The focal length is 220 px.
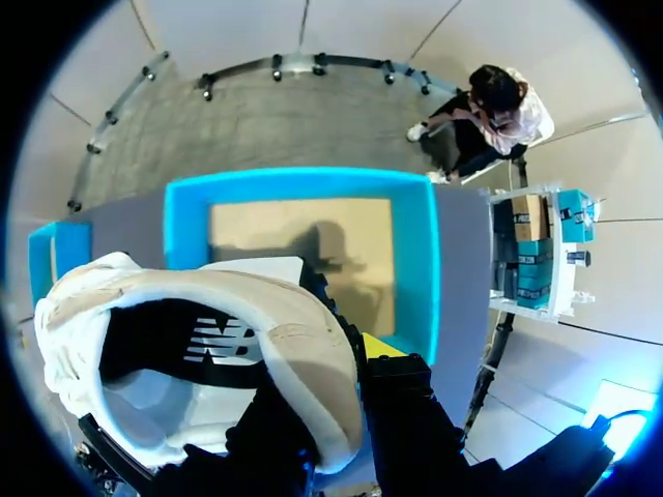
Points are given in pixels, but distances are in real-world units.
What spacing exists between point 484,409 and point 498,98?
7.981 feet

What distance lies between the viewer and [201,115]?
96.4cm

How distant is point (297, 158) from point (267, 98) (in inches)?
20.27

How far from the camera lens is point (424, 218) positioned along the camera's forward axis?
0.313m

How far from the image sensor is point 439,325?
0.475m

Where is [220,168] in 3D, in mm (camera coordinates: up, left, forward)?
(495, 719, 1026)

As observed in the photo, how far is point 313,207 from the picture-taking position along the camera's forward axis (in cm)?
38.7

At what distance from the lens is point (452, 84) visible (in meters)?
1.378

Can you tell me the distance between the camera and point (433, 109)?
4.465 ft

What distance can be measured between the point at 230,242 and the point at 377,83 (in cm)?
160.0

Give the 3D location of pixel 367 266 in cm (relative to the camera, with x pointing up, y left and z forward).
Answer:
(-2.3, -4.1, 41.6)

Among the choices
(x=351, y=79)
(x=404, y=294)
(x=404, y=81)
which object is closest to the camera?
(x=404, y=294)

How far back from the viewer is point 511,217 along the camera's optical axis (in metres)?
1.135

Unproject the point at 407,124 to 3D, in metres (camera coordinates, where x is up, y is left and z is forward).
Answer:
(0.918, -0.435, 1.300)

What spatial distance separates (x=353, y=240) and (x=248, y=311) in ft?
1.114

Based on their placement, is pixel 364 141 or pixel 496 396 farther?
pixel 496 396

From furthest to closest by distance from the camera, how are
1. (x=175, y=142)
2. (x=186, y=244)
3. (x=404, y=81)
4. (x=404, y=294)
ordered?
(x=404, y=81), (x=175, y=142), (x=404, y=294), (x=186, y=244)

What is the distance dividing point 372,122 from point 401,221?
1170 millimetres

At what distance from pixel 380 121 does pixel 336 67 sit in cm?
58.2

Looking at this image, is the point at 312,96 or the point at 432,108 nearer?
the point at 312,96

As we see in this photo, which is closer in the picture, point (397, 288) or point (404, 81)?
point (397, 288)

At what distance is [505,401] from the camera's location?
120.9 cm

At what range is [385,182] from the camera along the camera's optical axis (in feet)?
1.013
